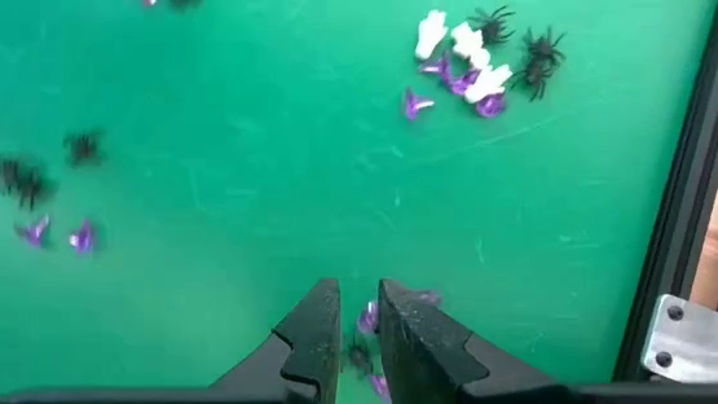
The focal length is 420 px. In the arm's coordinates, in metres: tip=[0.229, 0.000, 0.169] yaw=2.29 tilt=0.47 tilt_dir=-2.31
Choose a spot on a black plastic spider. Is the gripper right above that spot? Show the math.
Black plastic spider: at (492, 21)
Where the gripper would land: (355, 286)
Gap right in the picture: about 0.104 m
Gap up in the picture: about 0.198 m
Picture right, in the arm's axes = (cos(yaw), sin(yaw)) = (cos(2.29), sin(2.29)) = (-0.659, 0.752)
Picture up, in the arm's axes = (-sin(yaw), cos(yaw)) = (-0.752, -0.659)
Move = gap right * picture right + gap up * picture up = 0.104 * (-0.659, 0.752) + 0.198 * (-0.752, -0.659) = (-0.217, -0.052) m
Goal = tip + move = (0.229, 0.000) + (-0.217, -0.052) = (0.012, -0.052) m
Length of the move = sqrt((-0.217)^2 + (-0.052)^2) = 0.223 m
Lined up (within 0.02 m)? 0.223 >= 0.02, so no
